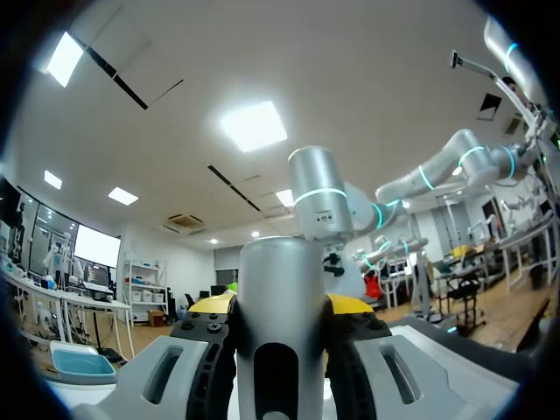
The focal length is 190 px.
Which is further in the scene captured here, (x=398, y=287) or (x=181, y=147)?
(x=398, y=287)

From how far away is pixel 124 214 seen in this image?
3.291 meters

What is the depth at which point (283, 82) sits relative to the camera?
1.440 m

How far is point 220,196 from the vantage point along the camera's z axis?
321.0 cm

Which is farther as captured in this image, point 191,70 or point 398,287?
point 398,287

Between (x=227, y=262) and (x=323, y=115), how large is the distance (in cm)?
523.5

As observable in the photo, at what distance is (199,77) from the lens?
1.209 metres

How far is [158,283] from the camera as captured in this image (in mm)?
3924

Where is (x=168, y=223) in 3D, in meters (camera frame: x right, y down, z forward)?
(-2.902, 0.172, 3.989)

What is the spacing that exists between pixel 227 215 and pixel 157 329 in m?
3.077

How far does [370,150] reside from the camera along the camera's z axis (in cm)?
239.2

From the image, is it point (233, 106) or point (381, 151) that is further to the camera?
point (381, 151)

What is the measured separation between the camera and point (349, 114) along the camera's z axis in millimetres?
1827

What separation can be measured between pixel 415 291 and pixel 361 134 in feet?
6.629

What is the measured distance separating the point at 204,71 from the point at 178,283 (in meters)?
5.278

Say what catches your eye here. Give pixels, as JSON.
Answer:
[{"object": "silver-grey metal cylinder probe", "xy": [280, 270]}]

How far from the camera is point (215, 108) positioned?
62.87 inches

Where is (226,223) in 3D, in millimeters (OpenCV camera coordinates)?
(-1400, 166, 4306)
